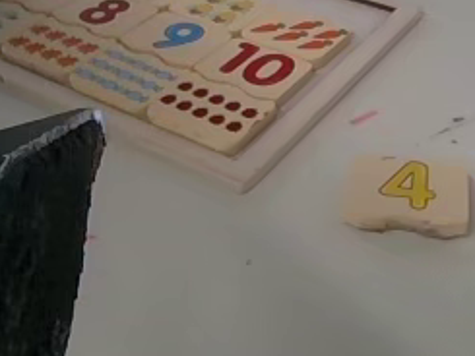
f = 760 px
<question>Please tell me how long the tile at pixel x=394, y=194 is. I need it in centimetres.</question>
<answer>Probably 3.6 cm.</answer>
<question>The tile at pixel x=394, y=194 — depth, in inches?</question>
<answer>That's 8.5 in.</answer>
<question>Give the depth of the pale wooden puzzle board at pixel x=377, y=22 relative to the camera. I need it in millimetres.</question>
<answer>About 305 mm from the camera.</answer>
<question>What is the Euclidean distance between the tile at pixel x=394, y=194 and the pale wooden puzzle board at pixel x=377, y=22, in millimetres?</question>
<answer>I get 106 mm.</answer>
